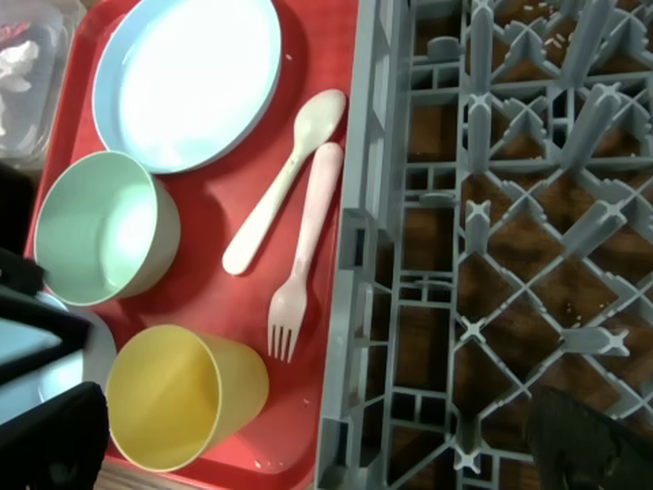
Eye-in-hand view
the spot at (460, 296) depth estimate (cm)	27.7
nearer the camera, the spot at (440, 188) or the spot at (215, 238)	spot at (440, 188)
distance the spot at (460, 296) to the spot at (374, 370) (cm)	7.1
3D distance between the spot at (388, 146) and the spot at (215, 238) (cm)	16.0
